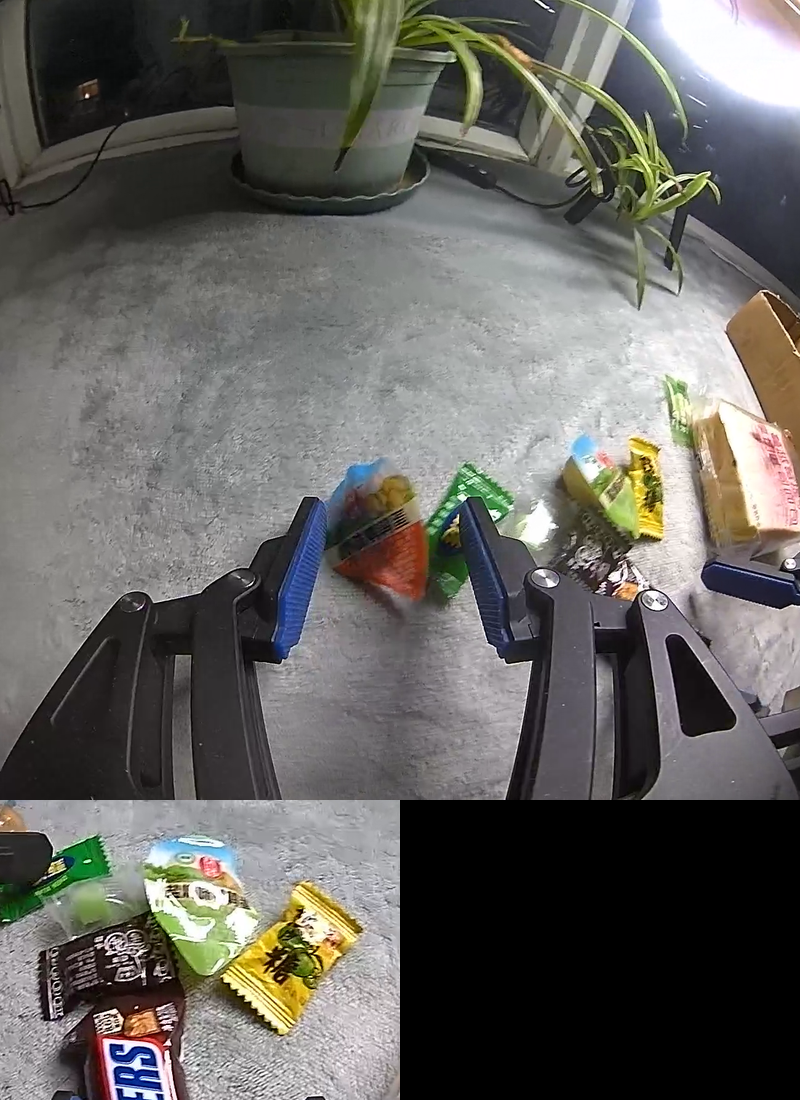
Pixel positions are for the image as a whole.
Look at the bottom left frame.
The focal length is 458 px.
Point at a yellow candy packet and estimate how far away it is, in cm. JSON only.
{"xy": [294, 957], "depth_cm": 14.6}
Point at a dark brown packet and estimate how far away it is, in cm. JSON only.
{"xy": [108, 964], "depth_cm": 14.7}
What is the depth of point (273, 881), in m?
0.17
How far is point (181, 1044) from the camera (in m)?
0.14
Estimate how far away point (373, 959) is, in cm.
15.1
